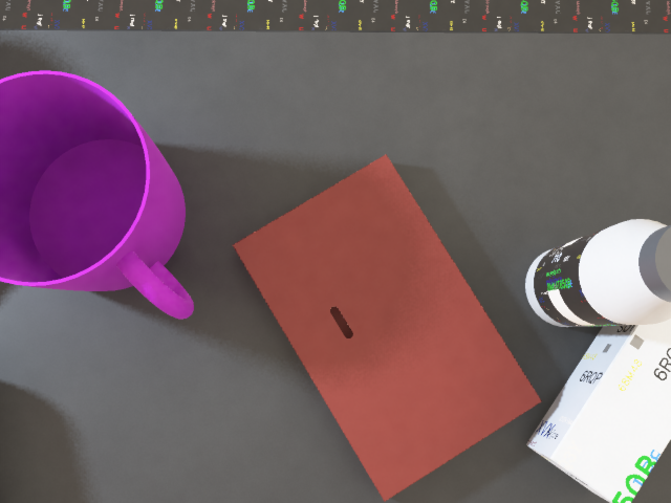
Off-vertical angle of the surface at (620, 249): 20°
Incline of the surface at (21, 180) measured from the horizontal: 87°
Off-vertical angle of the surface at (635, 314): 20°
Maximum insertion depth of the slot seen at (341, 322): 6 mm
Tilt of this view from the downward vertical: 7°
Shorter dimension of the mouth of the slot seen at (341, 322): 5 mm
